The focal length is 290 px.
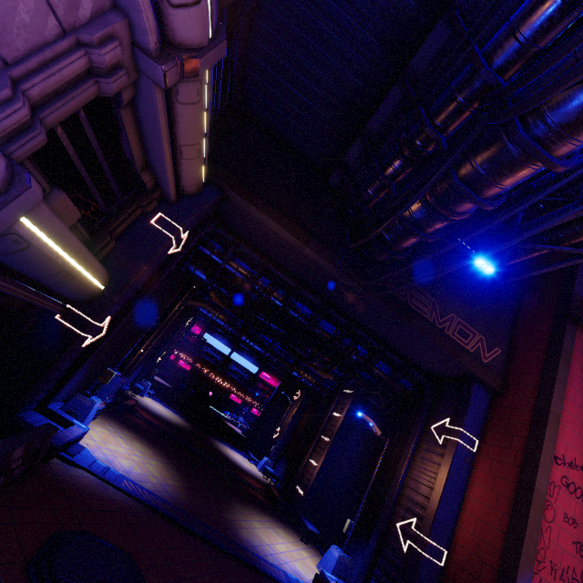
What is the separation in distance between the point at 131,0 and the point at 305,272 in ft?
30.2

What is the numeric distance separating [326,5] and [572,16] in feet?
17.5

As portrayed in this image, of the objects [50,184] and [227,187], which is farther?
[227,187]

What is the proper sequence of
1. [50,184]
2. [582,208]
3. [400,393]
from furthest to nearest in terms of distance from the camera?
[400,393]
[50,184]
[582,208]

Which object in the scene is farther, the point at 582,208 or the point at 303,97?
the point at 303,97

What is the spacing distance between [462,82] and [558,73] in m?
1.75

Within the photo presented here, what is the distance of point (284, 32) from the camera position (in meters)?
8.48

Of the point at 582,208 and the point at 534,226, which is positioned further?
the point at 534,226

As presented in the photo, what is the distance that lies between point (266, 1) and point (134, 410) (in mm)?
18803

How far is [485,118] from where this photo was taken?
5.67 m

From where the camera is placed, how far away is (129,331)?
1367 cm

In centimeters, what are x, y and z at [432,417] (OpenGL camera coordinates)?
(626, -561, -1296)

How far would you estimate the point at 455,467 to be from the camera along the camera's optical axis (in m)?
10.6

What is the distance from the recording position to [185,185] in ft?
31.3

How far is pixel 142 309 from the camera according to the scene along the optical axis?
43.4 ft

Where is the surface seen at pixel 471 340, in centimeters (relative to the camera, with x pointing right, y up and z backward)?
(741, -201, -1201)

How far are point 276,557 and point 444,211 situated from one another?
1289cm

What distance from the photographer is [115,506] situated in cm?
743

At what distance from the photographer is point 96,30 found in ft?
15.0

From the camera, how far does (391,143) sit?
9.12 m

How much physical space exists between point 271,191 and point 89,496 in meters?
10.4

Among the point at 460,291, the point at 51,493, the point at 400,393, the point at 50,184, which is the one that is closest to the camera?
the point at 50,184

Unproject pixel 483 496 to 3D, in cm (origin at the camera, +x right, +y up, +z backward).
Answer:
(655, -698, -995)
